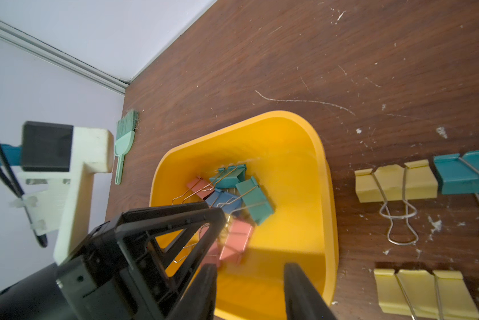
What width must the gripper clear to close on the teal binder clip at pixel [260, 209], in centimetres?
That'd be about 2.6 centimetres.
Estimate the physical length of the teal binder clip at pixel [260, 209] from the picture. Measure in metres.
About 0.052 metres, I think.
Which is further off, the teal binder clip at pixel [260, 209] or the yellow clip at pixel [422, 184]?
The teal binder clip, by depth.
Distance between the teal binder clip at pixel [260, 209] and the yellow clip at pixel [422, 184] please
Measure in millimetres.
Straight line: 142 millimetres.
